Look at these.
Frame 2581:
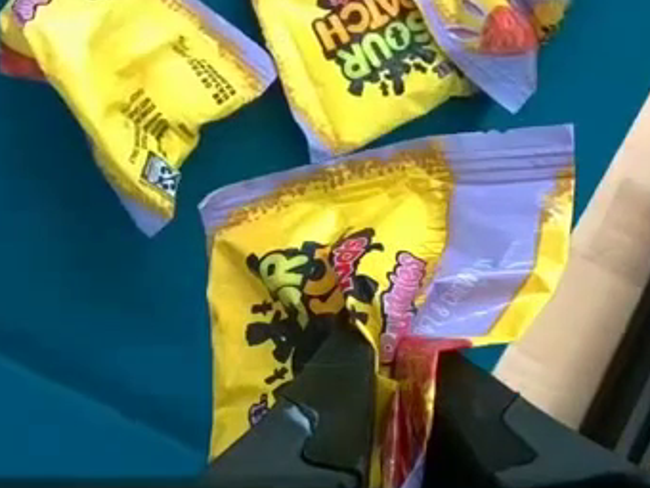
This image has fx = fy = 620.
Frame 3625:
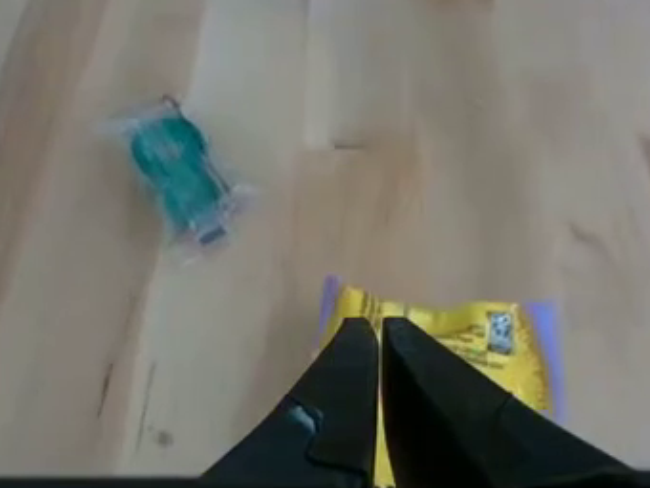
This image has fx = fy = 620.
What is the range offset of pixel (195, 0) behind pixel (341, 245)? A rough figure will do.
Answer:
around 7 cm
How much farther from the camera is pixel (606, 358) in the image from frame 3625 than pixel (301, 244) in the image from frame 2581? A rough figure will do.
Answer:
7 cm
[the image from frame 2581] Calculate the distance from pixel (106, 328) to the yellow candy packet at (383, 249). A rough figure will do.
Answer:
around 12 cm
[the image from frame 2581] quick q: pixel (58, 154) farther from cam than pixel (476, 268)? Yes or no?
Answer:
yes
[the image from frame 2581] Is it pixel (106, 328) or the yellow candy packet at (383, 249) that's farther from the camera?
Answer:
pixel (106, 328)
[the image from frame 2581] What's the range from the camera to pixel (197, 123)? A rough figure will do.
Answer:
around 18 cm
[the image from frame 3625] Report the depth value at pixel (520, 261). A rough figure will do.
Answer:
around 21 cm
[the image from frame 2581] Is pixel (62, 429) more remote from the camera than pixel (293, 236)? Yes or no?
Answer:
yes
